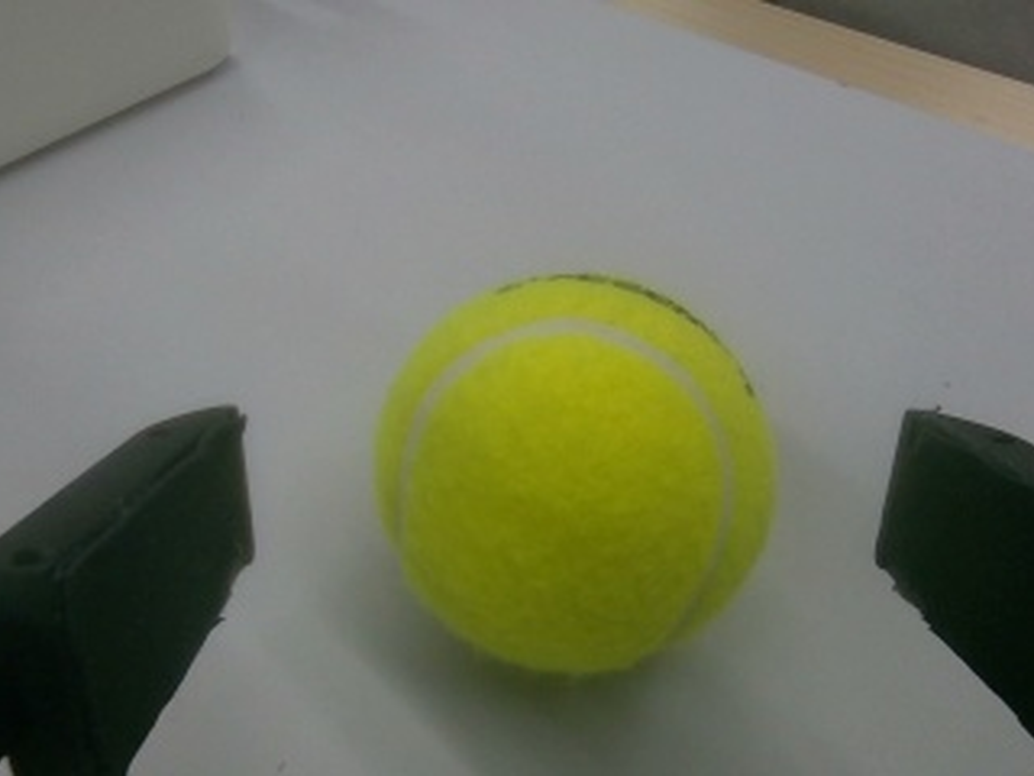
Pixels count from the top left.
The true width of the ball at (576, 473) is 5.9 cm.
